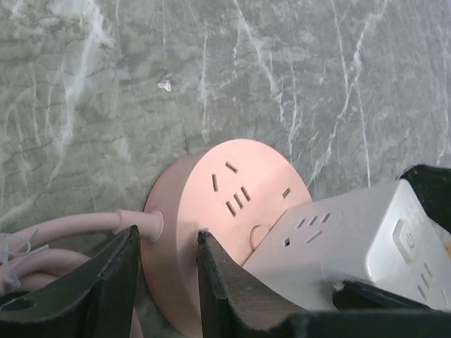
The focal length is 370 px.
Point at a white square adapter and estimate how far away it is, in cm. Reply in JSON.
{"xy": [373, 234], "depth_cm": 12.3}
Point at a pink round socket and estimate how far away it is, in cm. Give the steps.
Position in the image: (232, 191)
Edge pixels: (151, 294), (268, 146)
Size in pixels = sqrt((268 - 151)**2 + (294 - 146)**2) = 189 px
True size ~ 9.3 cm
Depth = focal length * true size / size in pixels = 370 * 9.3 / 189 = 18.2 cm
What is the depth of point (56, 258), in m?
0.138
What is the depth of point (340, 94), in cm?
30.8
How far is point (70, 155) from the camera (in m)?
0.157
